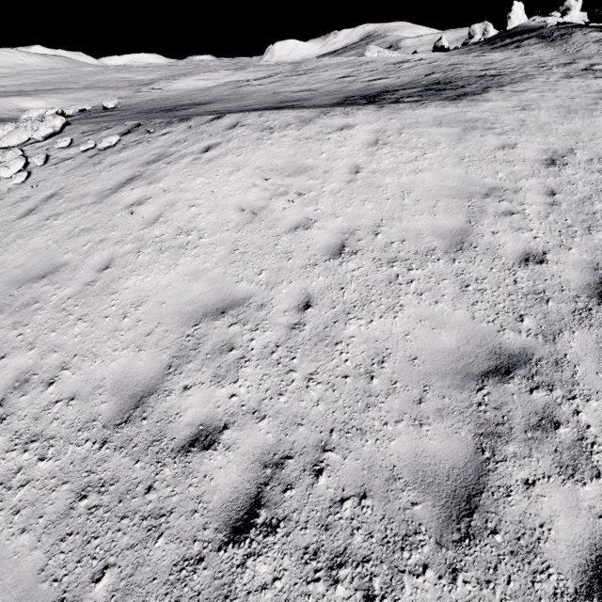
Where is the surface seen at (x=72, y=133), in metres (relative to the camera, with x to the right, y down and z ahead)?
(-8.39, -6.18, 11.07)

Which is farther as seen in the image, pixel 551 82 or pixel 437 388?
pixel 551 82

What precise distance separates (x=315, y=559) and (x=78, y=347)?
451cm

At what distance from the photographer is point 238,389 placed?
4109 millimetres

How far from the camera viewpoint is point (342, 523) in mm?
3020

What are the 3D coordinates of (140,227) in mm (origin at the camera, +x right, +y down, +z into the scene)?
(-3486, -1605, 6543)

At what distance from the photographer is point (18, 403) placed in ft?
14.2

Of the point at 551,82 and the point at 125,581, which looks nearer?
the point at 125,581

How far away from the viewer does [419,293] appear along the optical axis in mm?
4777

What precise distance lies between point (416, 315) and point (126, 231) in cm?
611

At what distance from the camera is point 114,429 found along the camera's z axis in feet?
13.0

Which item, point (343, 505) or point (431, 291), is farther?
point (431, 291)

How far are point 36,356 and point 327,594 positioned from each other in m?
5.25

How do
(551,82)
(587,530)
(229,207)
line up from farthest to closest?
(551,82) > (229,207) > (587,530)

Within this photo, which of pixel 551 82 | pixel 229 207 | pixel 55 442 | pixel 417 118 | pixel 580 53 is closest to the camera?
pixel 55 442

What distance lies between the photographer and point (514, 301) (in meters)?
4.57

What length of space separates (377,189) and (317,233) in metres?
1.99

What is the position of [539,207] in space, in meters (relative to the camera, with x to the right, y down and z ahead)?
(4.76, -1.87, 6.01)

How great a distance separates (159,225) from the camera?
255 inches

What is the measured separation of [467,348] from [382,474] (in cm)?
204

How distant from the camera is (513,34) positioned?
31000mm

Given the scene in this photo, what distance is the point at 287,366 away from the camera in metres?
4.24

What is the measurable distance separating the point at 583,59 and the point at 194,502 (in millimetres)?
27918
